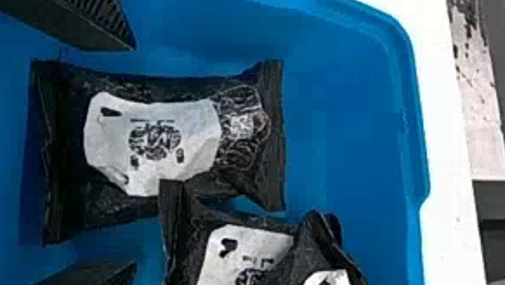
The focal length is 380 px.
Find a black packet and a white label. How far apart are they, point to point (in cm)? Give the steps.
Black packet: at (89, 202), depth ≈ 17.8 cm
White label: at (245, 251), depth ≈ 19.0 cm
Offset in the image plane ≈ 7.8 cm
Depth offset = 19.0 - 17.8 = 1.2 cm
Distance = √(offset in the image plane² + depth offset²) = √(7.8² + 1.2²) = 7.9 cm
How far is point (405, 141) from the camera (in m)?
0.242
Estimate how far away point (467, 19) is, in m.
1.940
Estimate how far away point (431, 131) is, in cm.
37.2
